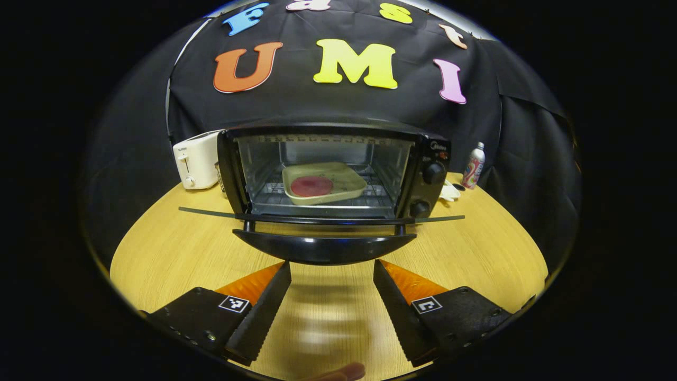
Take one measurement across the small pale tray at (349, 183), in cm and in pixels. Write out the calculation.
Real span ~ 13.7 cm
Opposite edges: (284, 187), (362, 179)
Span in pixels = sqrt((362 - 284)**2 + (187 - 179)**2) = 78 px
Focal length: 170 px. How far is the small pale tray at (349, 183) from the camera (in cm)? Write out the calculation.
Depth = focal length * real span / span in pixels = 170 * 13.7 / 78 = 29.9 cm
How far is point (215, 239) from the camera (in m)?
0.23
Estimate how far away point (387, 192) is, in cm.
27.9
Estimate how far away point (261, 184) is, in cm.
28.4
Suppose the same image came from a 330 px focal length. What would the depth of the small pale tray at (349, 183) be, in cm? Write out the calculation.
Depth = focal length * real span / span in pixels = 330 * 13.7 / 78 = 58.0 cm
